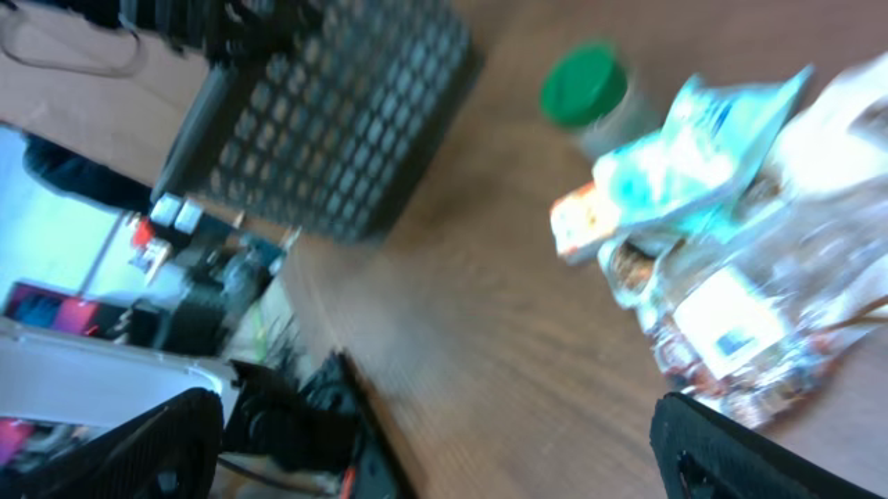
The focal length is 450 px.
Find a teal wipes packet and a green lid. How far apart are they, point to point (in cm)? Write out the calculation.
Teal wipes packet: at (673, 178), depth: about 26.8 cm
Green lid: at (584, 88), depth: about 32.7 cm
Difference across the image: about 8.2 cm
Depth difference = 32.7 - 26.8 = 5.9 cm
Distance = sqrt(difference across the image^2 + depth difference^2) = sqrt(8.2^2 + 5.9^2) = 10.1 cm
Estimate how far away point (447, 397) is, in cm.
42.7
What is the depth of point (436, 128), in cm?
61.6
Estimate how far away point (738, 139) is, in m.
0.29
